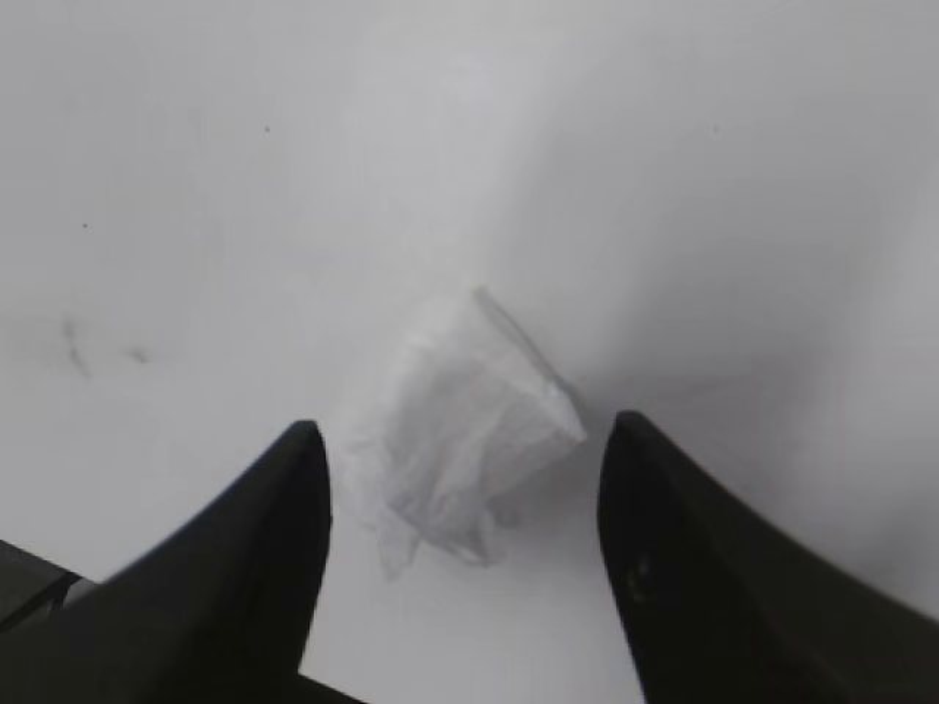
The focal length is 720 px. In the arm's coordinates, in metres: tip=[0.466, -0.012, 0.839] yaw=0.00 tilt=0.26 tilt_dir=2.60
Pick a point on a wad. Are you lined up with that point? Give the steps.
Wad: pixel (462, 431)
Going straight down, the gripper lands at: (514, 361)
Error right in the picture ≈ -0.013 m
Error up in the picture ≈ -0.019 m
Picture right, in the arm's axes = (cos(yaw), sin(yaw)) = (cos(0.00), sin(0.00)) = (1.000, 0.000)
Picture up, in the arm's axes = (-sin(yaw), cos(yaw)) = (0.000, 1.000)
Move = error right * picture right + error up * picture up = -0.013 * (1.000, 0.000) + (-0.019) * (0.000, 1.000) = (-0.013, -0.019) m
New position = tip + move = (0.466, -0.012) + (-0.013, -0.019) = (0.453, -0.031) m
Length of the move = sqrt((-0.013)^2 + (-0.019)^2) = 0.023 m
Lined up (within 0.02 m)? 0.023 >= 0.02, so no
